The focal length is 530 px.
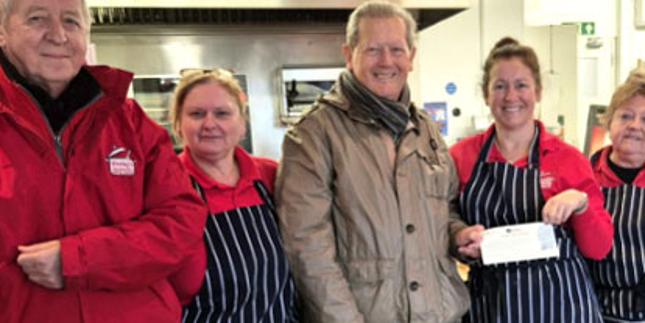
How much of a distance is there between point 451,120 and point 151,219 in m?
4.19

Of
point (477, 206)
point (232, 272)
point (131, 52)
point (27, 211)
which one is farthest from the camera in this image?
point (131, 52)

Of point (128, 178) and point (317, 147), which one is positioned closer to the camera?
point (128, 178)

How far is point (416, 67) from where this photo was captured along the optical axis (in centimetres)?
375

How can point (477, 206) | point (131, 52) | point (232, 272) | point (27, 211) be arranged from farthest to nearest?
point (131, 52)
point (477, 206)
point (232, 272)
point (27, 211)

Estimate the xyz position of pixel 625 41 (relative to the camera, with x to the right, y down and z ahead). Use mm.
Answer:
(4342, -1718, 7462)

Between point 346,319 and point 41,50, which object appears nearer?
point 41,50

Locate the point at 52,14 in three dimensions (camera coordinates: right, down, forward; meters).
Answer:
(-0.51, -0.28, 1.01)

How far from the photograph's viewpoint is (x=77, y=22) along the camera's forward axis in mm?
1052

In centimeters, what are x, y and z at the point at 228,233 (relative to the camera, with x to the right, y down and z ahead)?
(-23, 18, 131)

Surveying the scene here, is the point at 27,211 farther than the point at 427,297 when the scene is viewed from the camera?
No

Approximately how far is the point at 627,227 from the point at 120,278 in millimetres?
1501

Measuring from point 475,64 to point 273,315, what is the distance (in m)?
4.15

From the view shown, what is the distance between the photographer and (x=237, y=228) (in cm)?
133

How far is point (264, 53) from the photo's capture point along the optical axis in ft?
10.1

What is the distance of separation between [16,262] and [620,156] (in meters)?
1.76

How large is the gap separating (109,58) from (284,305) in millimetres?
2087

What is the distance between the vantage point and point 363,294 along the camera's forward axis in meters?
1.39

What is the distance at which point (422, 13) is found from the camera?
283 cm

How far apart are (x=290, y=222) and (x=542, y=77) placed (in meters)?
0.95

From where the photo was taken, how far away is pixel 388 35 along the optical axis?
144 centimetres

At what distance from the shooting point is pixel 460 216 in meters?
1.65

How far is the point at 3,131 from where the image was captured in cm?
100
